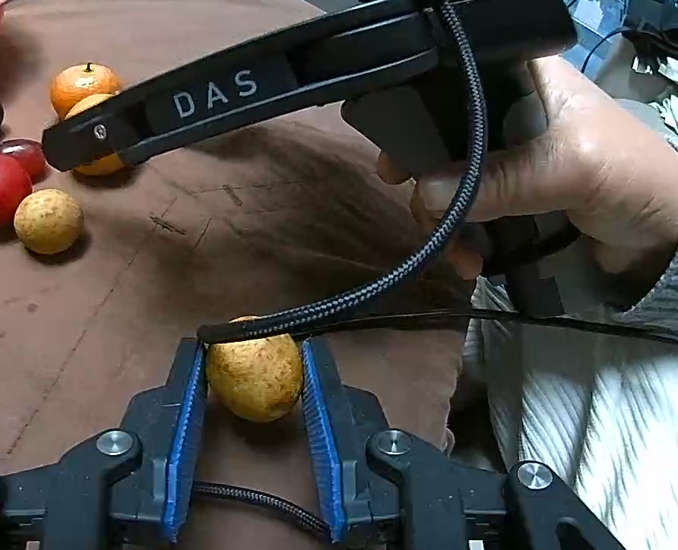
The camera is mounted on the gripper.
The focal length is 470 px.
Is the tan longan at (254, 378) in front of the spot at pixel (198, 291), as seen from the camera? yes
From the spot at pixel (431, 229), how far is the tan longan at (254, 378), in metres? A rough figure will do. 0.09
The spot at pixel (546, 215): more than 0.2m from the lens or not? no
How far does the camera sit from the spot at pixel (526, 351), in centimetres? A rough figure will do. 23
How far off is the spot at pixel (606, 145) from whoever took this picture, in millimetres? 130
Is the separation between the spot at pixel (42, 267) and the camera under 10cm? no
